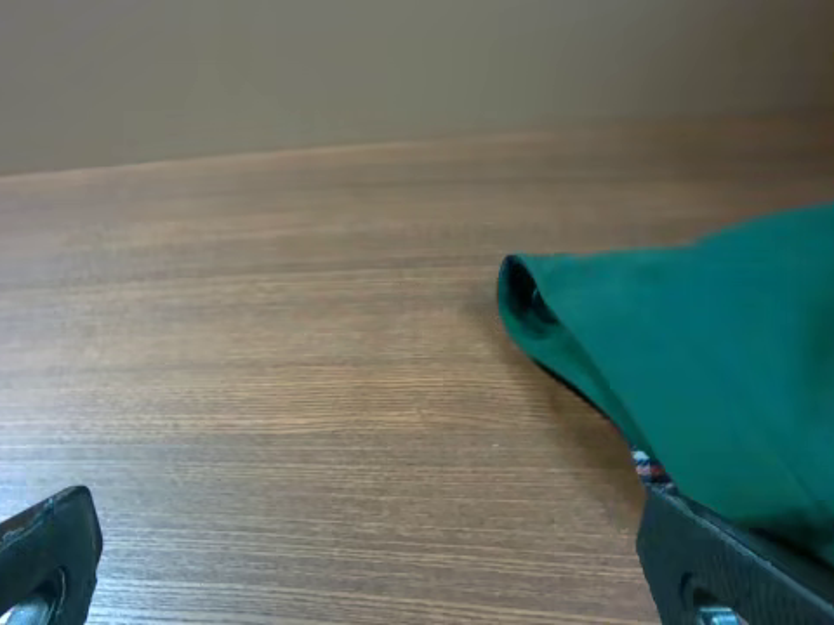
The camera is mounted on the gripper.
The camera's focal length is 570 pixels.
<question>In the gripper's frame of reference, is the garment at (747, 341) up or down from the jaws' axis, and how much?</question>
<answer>Down by 4.6 centimetres.</answer>
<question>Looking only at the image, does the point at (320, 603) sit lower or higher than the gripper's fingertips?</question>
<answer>Lower.</answer>
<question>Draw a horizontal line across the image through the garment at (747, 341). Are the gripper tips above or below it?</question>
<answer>Below.</answer>
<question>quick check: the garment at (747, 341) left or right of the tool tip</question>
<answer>right</answer>
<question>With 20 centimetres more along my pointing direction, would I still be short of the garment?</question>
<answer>No.</answer>
